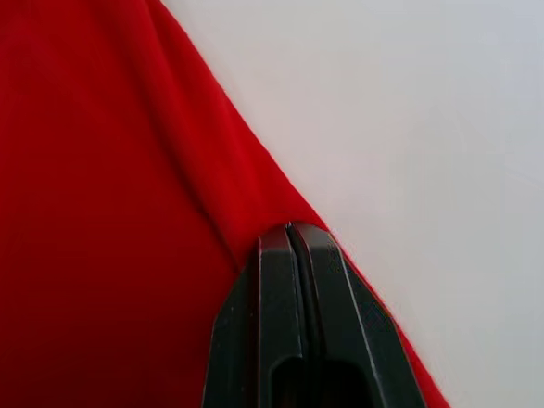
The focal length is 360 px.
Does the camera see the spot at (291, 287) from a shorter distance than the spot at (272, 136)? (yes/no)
Yes.
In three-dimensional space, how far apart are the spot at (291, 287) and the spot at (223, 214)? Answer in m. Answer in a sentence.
distance from the spot at (291, 287) to the spot at (223, 214) is roughly 0.034 meters
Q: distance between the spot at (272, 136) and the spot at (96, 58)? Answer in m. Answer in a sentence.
A straight line from the spot at (272, 136) to the spot at (96, 58) would be 0.058 meters long.
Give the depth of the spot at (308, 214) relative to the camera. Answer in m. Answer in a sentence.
From the viewpoint of this photo, the spot at (308, 214) is 0.102 meters away.
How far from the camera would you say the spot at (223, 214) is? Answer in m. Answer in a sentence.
The spot at (223, 214) sits 0.092 meters from the camera.
